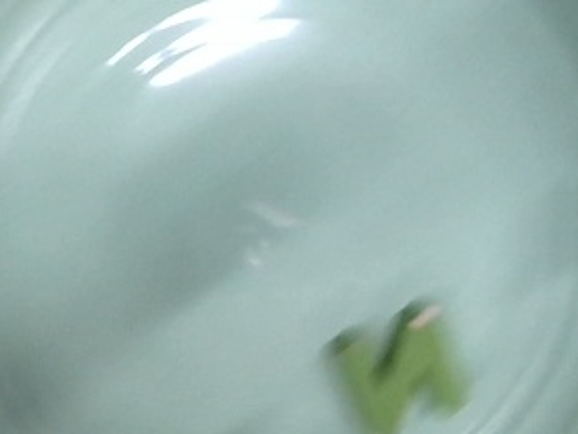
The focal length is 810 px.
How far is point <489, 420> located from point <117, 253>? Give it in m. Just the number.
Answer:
0.114
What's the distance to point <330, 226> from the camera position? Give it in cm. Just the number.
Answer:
22.1
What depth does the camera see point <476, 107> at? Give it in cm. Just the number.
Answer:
22.1
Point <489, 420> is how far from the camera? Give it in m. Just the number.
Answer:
0.234
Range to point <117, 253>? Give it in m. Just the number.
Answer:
0.212
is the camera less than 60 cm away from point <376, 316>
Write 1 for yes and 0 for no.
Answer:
1
